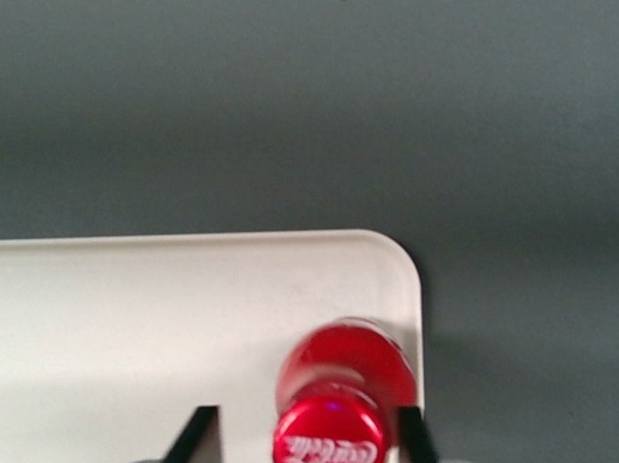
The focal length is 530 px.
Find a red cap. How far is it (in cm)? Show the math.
Location: (332, 443)
Endpoints: (273, 455), (389, 446)
Apparent size = √((389 - 273)² + (455 - 446)²) = 116 px
Actual size ≈ 3.0 cm
Depth = focal length × actual size / apparent size = 530 × 3.0 / 116 = 13.7 cm
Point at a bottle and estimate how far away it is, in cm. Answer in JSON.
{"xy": [345, 381], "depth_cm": 14.6}
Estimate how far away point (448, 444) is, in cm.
28.6
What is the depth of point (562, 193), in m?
0.297
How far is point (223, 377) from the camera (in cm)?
29.5
